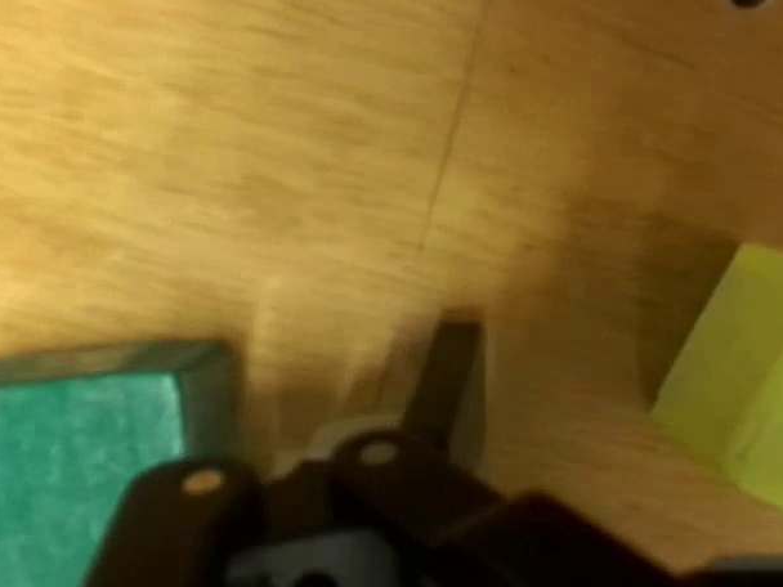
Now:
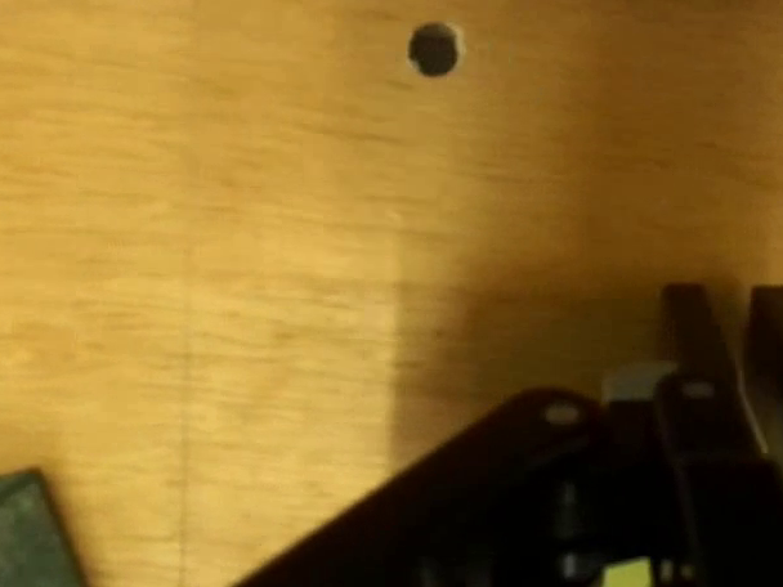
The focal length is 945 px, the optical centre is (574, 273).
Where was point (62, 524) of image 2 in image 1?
[235, 407]
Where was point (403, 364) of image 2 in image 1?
[641, 301]
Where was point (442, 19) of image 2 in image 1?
out of view
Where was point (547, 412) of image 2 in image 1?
on the gripper
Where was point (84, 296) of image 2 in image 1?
[326, 159]
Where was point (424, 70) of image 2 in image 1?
out of view
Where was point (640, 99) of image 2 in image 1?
out of view
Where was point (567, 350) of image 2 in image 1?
out of view
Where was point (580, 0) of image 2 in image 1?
out of view
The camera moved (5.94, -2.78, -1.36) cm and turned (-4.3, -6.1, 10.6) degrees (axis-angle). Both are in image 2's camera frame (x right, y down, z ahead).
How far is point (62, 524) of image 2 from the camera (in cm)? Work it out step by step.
Same point in image 1: (235, 407)
Lens distortion: small
With the camera's turn undone = (235, 407) rotated by (4.3, 6.1, -10.6) degrees = (369, 381)
Parallax in x = 369 - 62 = 307 px
Pixels from centre = 369 - 574 = -205 px
Depth = (focal length · move right - pixels from centre · move ahead) / parallax = (945 · 5.94 - (-205) · (-1.36)) / 307 = (5613.3 - 278.8) / 307 = 5334.5 / 307 = 17.4 cm
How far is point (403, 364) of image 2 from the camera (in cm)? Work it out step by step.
Same point in image 1: (641, 301)
Lens distortion: small
With the camera's turn undone = (641, 301) rotated by (4.3, 6.1, -10.6) degrees = (740, 208)
Parallax in x = 740 - 403 = 337 px
Pixels from centre = 740 - 574 = 166 px
Depth = (focal length · move right - pixels from centre · move ahead) / parallax = (945 · 5.94 - 166 · (-1.36)) / 337 = (5613.3 - (-225.76)) / 337 = 5839.06 / 337 = 17.3 cm
